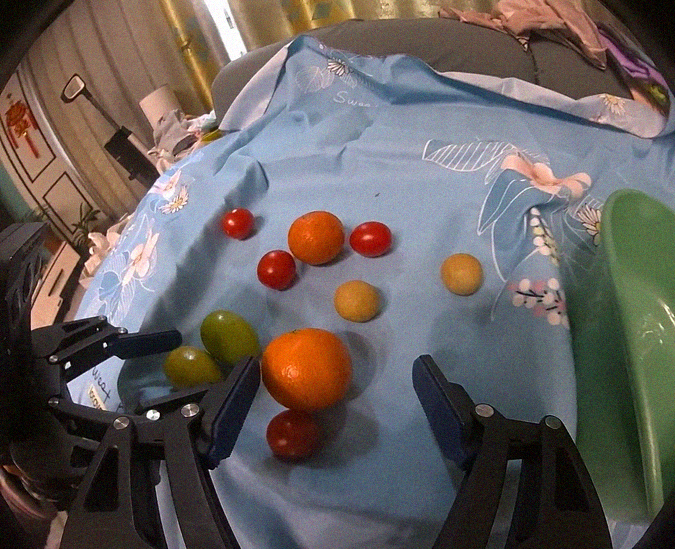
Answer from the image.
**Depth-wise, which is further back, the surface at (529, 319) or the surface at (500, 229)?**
The surface at (500, 229).

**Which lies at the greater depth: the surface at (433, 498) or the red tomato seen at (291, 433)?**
The red tomato seen at (291, 433).

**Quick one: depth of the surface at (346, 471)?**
3.9in.

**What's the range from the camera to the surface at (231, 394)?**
3.3in.

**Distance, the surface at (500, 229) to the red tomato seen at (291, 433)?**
7.3in.

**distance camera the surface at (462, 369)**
4.9in.

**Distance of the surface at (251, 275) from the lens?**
8.3in.

